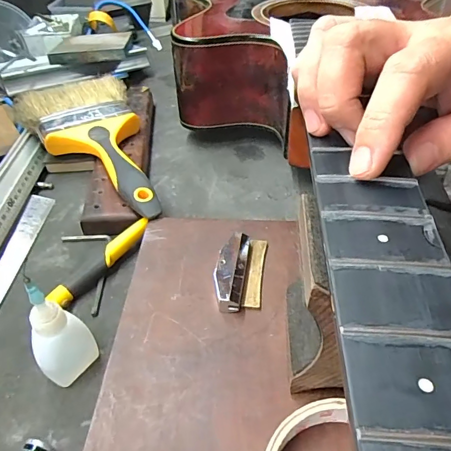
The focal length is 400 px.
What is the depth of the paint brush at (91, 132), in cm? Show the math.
Opposite edges: (111, 75), (146, 219)
True span across the view ≈ 14.7 cm
Apparent span = √((146 - 111)² + (219 - 75)²) = 148 px
Depth = focal length × true span / apparent span = 400 × 14.7 / 148 = 39.7 cm
